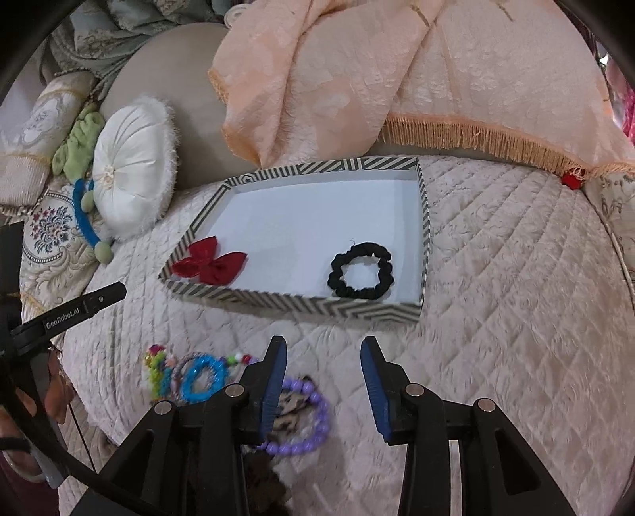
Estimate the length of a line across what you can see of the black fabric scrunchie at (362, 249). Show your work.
True size ≈ 5.7 cm
Edges: (332, 268), (391, 272)
Apparent size = sqrt((391 - 332)^2 + (272 - 268)^2) = 59 px
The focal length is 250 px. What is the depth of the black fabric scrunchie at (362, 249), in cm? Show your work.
Distance = focal length * true size / apparent size = 250 * 5.7 / 59 = 24.2 cm
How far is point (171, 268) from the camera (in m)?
0.306
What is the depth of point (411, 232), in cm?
25.5
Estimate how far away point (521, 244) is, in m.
0.206
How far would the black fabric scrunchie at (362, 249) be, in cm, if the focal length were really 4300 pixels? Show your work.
Distance = focal length * true size / apparent size = 4300 * 5.7 / 59 = 415.4 cm
